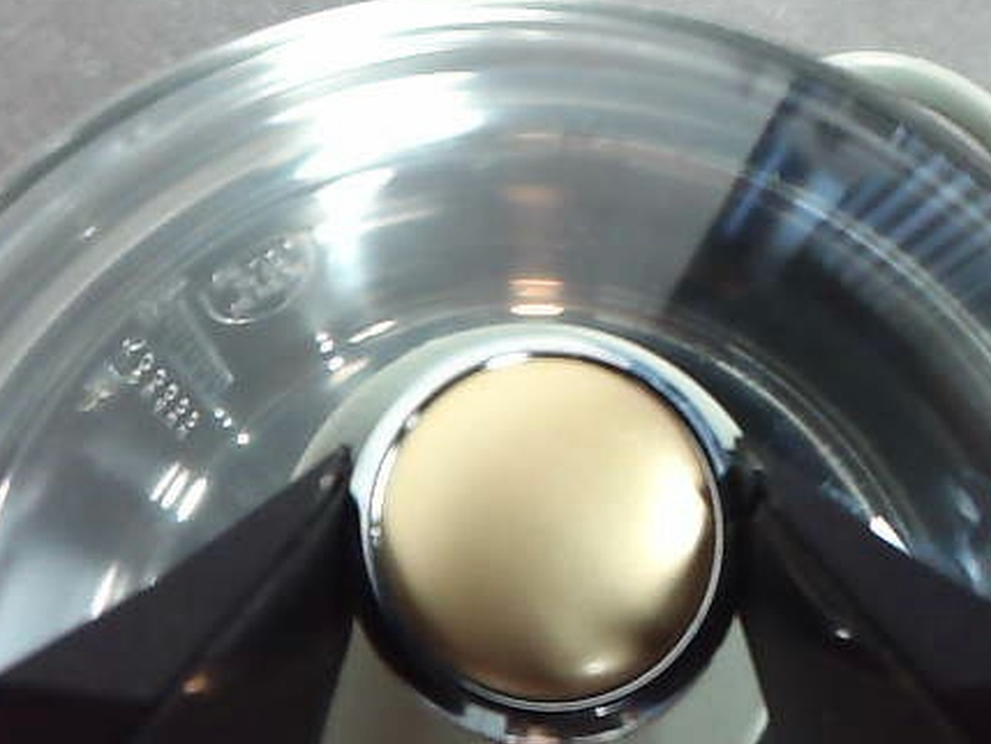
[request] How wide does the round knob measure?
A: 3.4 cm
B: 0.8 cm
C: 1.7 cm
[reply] A
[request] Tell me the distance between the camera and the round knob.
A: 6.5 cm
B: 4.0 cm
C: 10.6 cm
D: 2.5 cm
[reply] C
